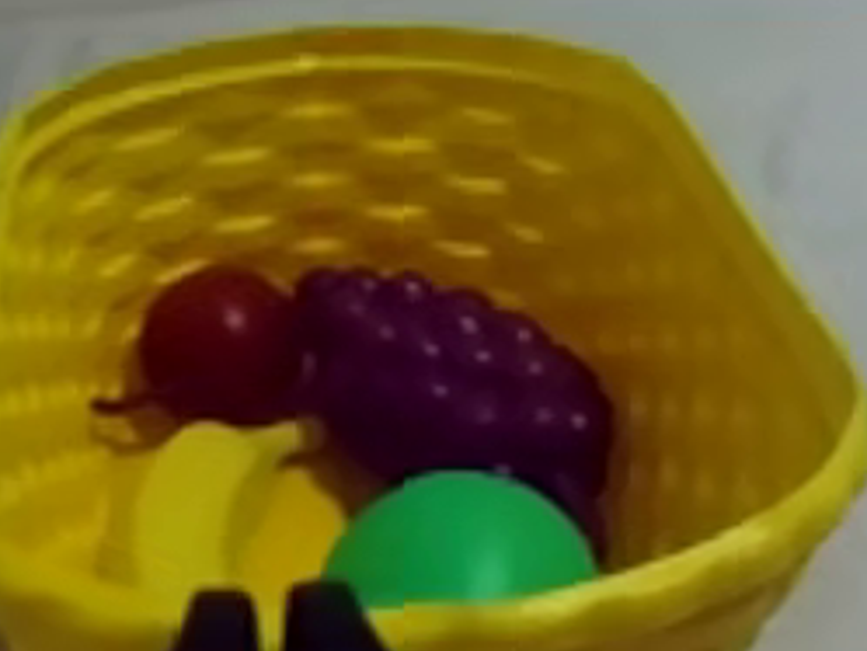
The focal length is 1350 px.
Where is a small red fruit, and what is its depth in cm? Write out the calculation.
Position in the image: (217, 335)
Opposite edges: (196, 273), (196, 419)
Size in the image = 419 - 273 = 146 px
Actual size ≈ 4.4 cm
Distance = focal length * actual size / size in the image = 1350 * 4.4 / 146 = 40.7 cm
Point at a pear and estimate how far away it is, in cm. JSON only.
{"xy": [457, 548], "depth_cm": 29.6}
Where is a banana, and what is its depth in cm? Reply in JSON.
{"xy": [210, 499], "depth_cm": 36.5}
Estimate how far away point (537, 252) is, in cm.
40.1
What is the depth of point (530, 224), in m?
0.40
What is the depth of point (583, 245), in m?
0.39
